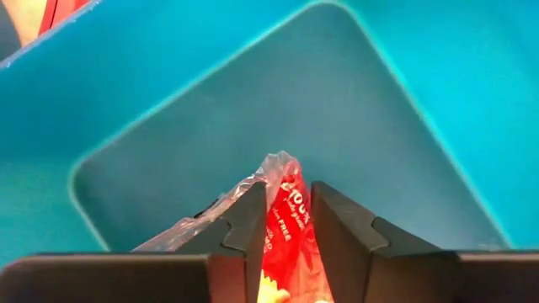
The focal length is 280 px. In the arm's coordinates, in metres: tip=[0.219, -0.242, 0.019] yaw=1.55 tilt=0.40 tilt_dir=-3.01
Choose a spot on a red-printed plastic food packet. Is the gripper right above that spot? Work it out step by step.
Red-printed plastic food packet: at (290, 214)
Going straight down, the gripper lands at: (295, 196)
Error right in the image ≈ -0.002 m
Error up in the image ≈ -0.007 m
Image right, in the arm's axes = (cos(yaw), sin(yaw)) = (cos(1.55), sin(1.55)) = (0.021, 1.000)
Image up, in the arm's axes = (-sin(yaw), cos(yaw)) = (-1.000, 0.021)
Move = error right · image right + error up · image up = -0.002 · (0.021, 1.000) + (-0.007) · (-1.000, 0.021) = (0.007, -0.002) m
Goal = tip + move = (0.219, -0.242) + (0.007, -0.002) = (0.226, -0.244) m
Distance to move = √(0.007² + (-0.002)²) = 0.007 m
Lined up (within 0.02 m)? 0.007 < 0.02, so yes
